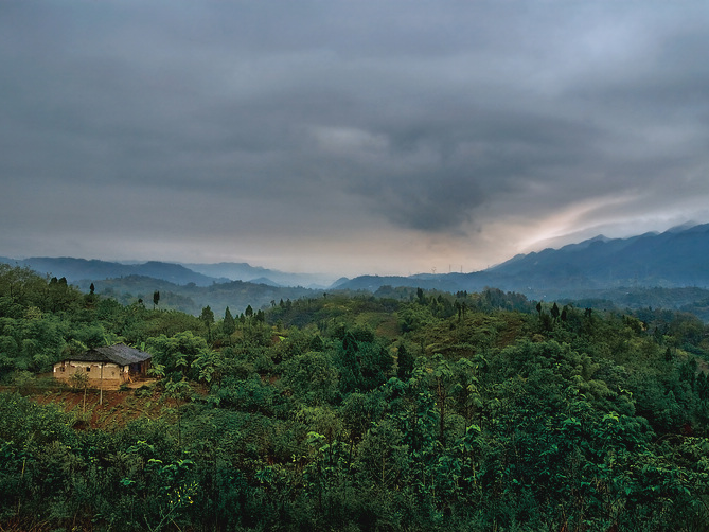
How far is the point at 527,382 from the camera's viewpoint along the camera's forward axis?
44.6 feet

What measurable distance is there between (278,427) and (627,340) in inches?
1677

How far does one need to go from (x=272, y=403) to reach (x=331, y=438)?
463 inches

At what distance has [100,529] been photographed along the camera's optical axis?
6.00 m

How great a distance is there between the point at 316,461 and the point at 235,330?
124ft

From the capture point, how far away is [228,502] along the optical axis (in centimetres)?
634

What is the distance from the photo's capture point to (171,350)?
87.1 feet

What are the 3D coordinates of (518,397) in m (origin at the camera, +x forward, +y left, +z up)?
(7.75, -3.19, -2.59)

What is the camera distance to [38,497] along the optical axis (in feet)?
22.1

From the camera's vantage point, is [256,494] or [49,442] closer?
[256,494]

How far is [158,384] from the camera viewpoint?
22.5m

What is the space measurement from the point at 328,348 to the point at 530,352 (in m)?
14.9

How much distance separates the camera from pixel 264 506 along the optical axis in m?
6.37

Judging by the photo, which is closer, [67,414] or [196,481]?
[196,481]

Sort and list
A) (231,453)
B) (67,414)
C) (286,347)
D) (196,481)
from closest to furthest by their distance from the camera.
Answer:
(196,481)
(231,453)
(67,414)
(286,347)

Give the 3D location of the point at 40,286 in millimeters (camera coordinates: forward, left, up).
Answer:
(35083, 28823, -1969)

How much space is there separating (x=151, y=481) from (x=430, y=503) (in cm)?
500

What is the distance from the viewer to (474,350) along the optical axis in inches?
1403

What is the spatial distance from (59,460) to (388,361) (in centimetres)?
2213

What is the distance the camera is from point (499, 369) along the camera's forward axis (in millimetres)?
24159

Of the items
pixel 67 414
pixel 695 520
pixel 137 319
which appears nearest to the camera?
pixel 695 520

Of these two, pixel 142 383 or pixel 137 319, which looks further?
pixel 137 319

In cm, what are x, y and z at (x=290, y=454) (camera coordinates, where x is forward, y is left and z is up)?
(1000, 164, -484)
